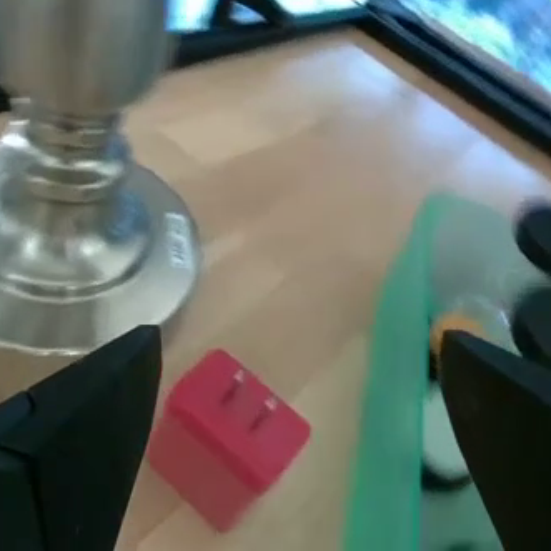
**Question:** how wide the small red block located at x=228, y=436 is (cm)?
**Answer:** ~4.5 cm

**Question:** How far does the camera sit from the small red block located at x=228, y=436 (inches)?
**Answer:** ~6.8 in

